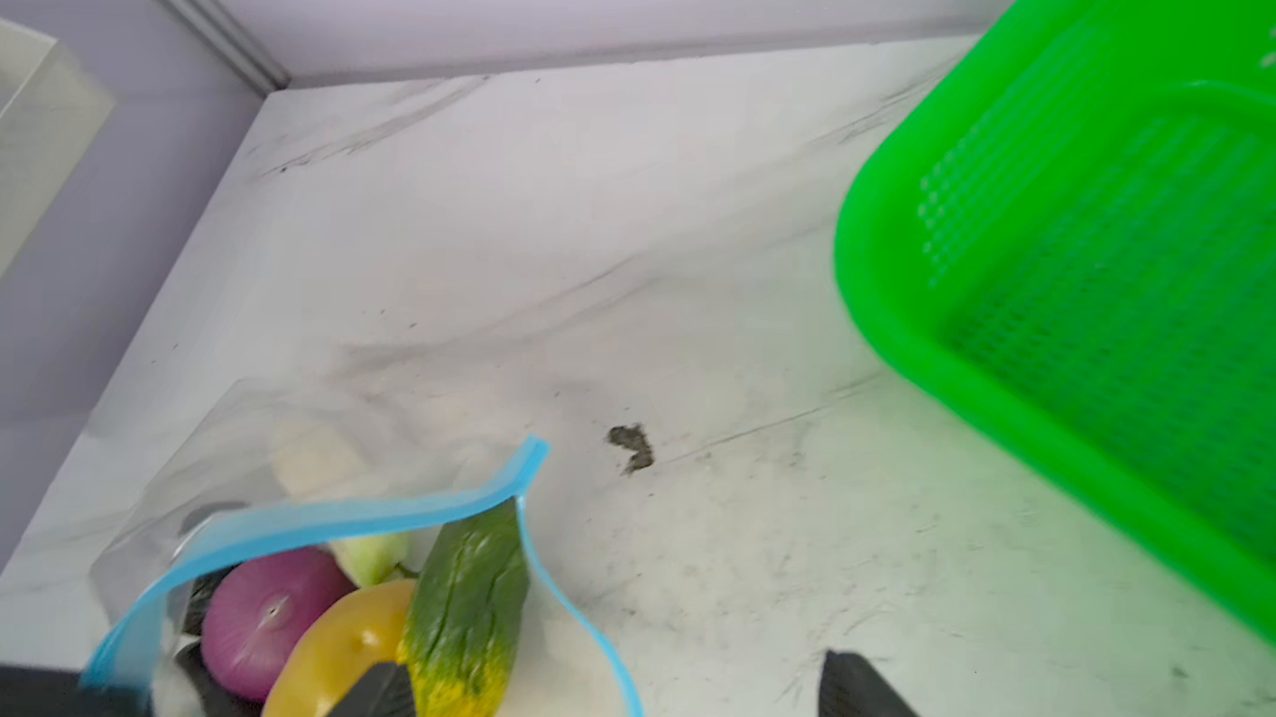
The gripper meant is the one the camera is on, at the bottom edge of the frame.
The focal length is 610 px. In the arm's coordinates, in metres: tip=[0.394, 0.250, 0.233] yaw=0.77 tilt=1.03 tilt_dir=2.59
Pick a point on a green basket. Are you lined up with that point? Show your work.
Green basket: at (1163, 227)
Spot straight below the gripper: (784, 694)
Error right in the picture ~ 0.201 m
Error up in the picture ~ 0.177 m
Picture right, in the arm's axes = (cos(yaw), sin(yaw)) = (cos(0.77), sin(0.77)) = (0.718, 0.696)
Picture up, in the arm's axes = (-sin(yaw), cos(yaw)) = (-0.696, 0.718)
Move = error right * picture right + error up * picture up = 0.201 * (0.718, 0.696) + 0.177 * (-0.696, 0.718) = (0.021, 0.267) m
New position = tip + move = (0.394, 0.250) + (0.021, 0.267) = (0.415, 0.517) m
Distance to move = sqrt(0.021**2 + 0.267**2) = 0.268 m
Lined up (within 0.02 m)? 0.268 >= 0.02, so no
